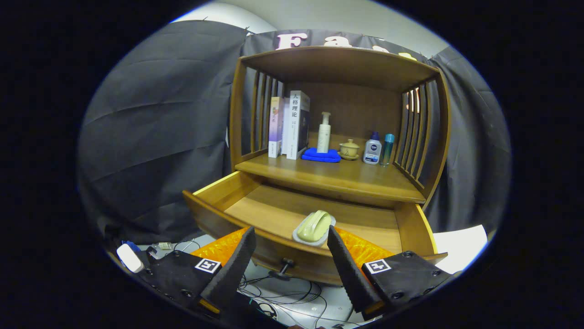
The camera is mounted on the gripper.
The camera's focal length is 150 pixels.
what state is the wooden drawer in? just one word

open

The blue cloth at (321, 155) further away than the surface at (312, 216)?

Yep.

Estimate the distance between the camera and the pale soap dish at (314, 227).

29.3 cm.

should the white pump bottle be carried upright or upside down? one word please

upright

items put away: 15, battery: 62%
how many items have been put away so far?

15 items

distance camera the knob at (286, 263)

19.3 cm.

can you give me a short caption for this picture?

a gripper reaches toward a wooden shelf unit holding books and bottles.

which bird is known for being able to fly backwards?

the hummingbird

